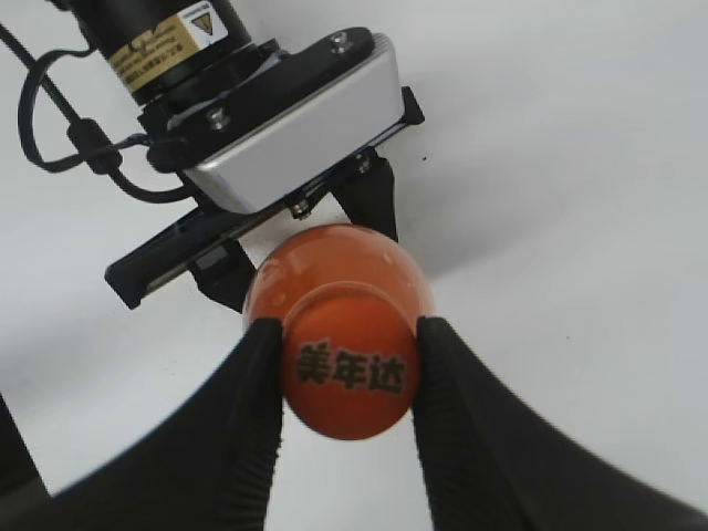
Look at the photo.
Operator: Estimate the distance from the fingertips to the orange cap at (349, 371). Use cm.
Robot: 1.8 cm
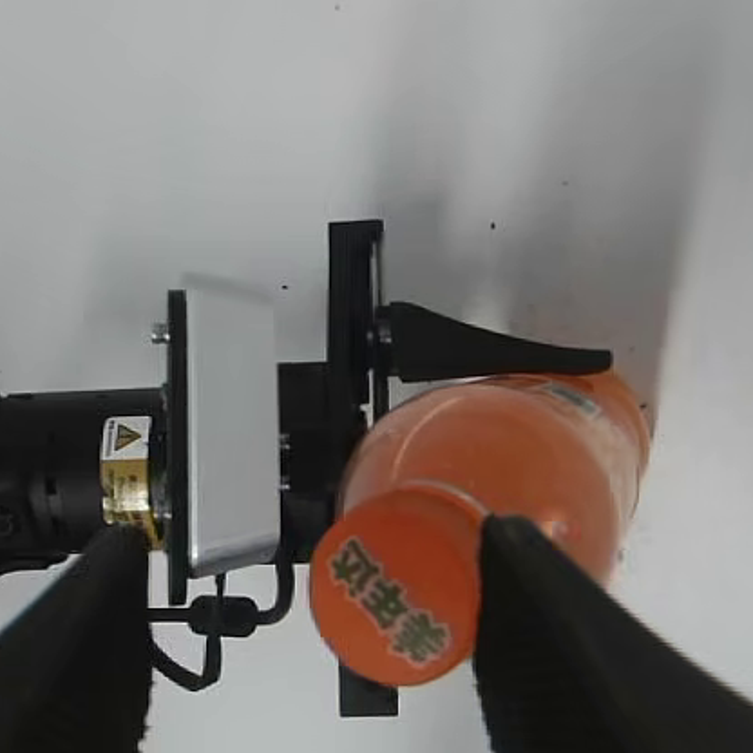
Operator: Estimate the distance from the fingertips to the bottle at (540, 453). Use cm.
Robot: 6.9 cm
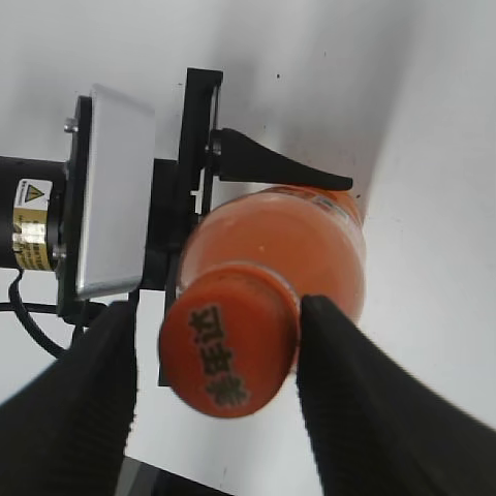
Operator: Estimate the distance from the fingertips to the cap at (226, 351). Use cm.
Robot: 1.8 cm
